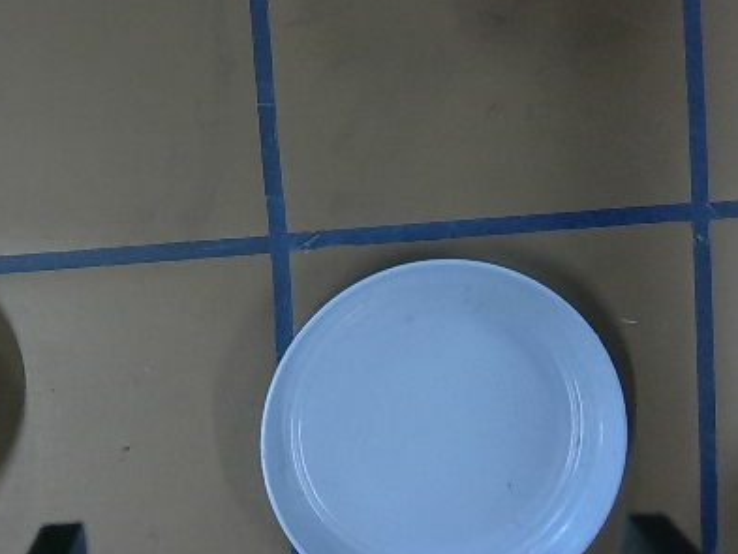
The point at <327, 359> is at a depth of 48.9cm.
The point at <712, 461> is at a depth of 53.2cm.
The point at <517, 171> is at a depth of 49.7cm.
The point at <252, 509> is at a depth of 50.5cm.
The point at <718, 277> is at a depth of 51.7cm.
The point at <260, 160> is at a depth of 47.9cm.
